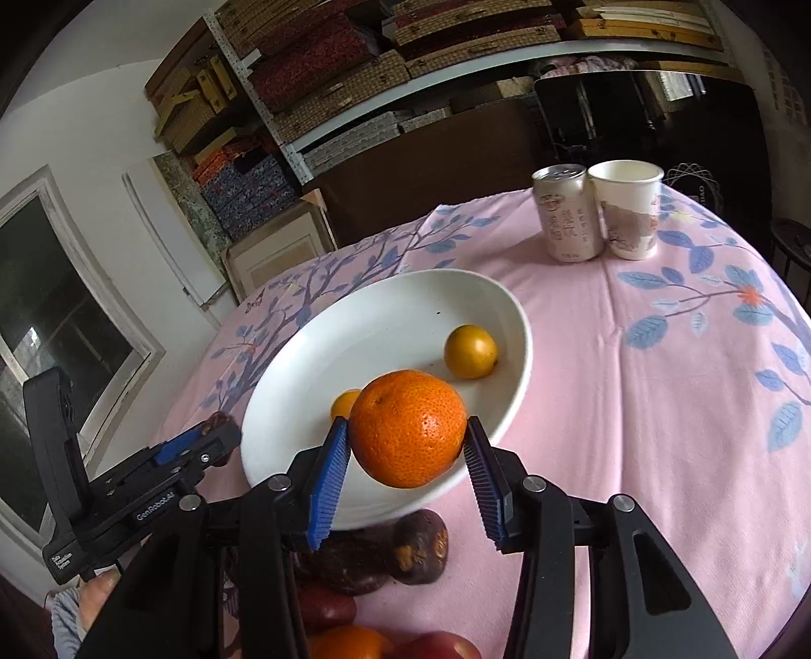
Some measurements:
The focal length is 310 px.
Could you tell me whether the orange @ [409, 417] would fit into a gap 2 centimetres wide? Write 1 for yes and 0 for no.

0

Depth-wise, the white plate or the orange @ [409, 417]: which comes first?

The orange

